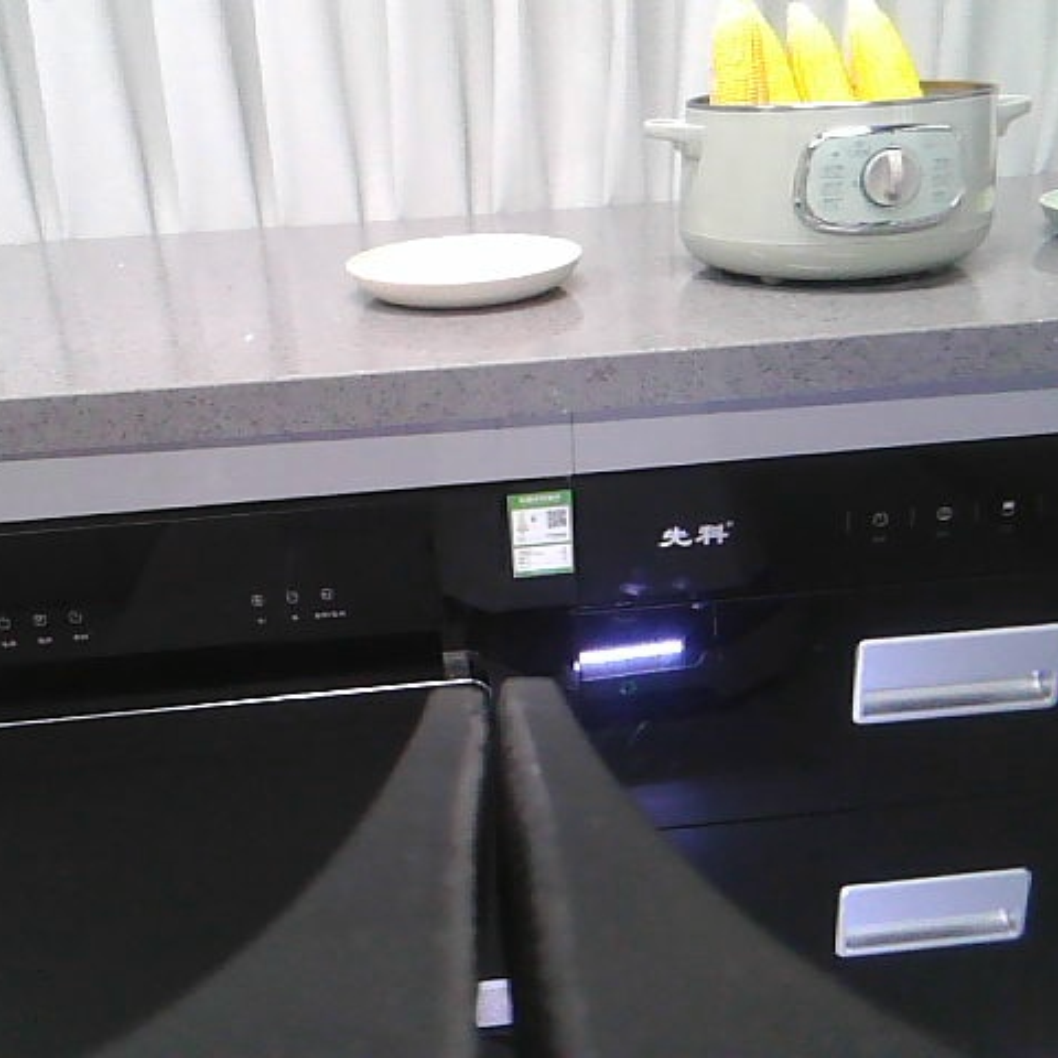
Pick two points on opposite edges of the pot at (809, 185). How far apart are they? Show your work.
Actual span: about 22.8 cm
Endpoints: (682, 194), (992, 173)
Span in the image = sqrt((992 - 682)^2 + (194 - 173)^2) = 311 px
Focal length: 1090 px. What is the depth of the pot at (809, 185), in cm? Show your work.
Depth = focal length * actual span / span in the image = 1090 * 22.8 / 311 = 79.9 cm
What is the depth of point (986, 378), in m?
0.744
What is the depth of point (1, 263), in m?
1.169
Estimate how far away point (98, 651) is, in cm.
78.2
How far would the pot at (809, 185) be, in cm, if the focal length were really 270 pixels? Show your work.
Depth = focal length * actual span / span in the image = 270 * 22.8 / 311 = 19.8 cm
